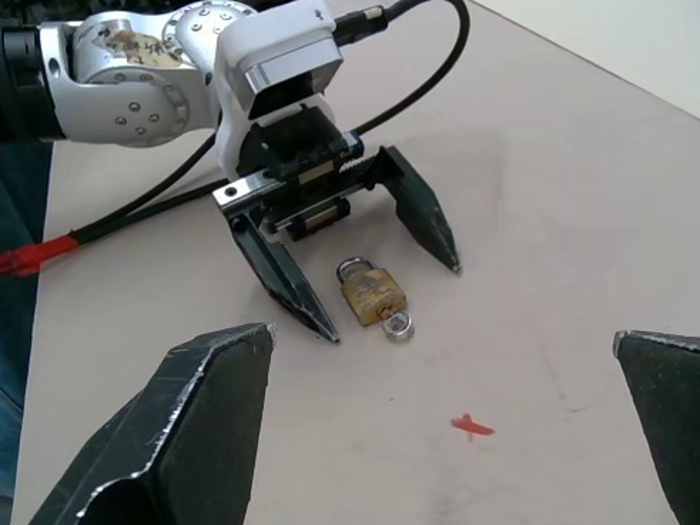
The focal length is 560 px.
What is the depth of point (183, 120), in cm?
31.5
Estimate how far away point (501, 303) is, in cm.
25.8
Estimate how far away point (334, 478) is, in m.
0.209
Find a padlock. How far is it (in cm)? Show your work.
Pixel: (374, 296)
Opposite edges: (353, 312), (397, 285)
Size in pixels = √((397 − 353)² + (312 − 285)²) = 52 px
Real size ≈ 2.4 cm
Depth = focal length × real size / size in pixels = 560 × 2.4 / 52 = 25.8 cm
